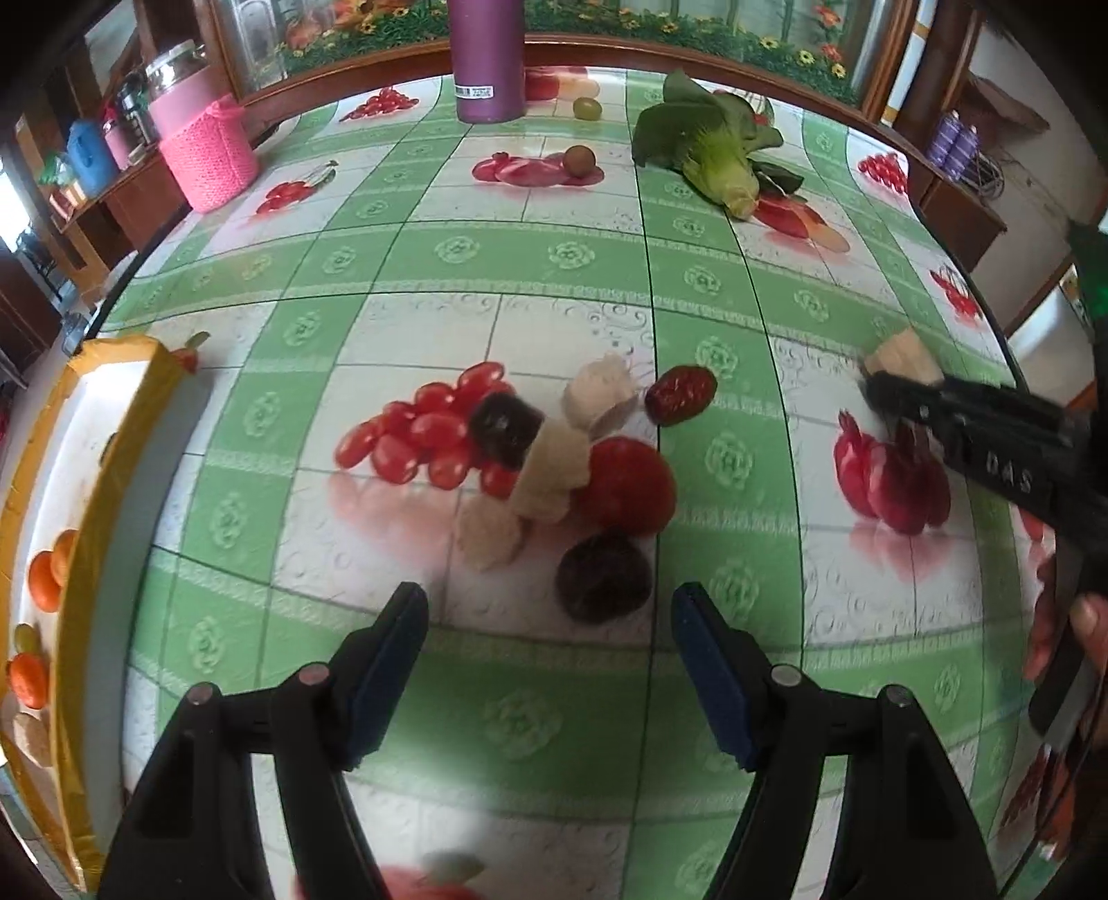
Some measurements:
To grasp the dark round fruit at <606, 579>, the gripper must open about 2.7 centimeters.
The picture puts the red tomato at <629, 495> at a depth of 11.9 centimeters.
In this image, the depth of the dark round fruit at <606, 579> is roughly 11.4 centimeters.
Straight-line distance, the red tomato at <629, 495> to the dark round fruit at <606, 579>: 2.5 centimeters.
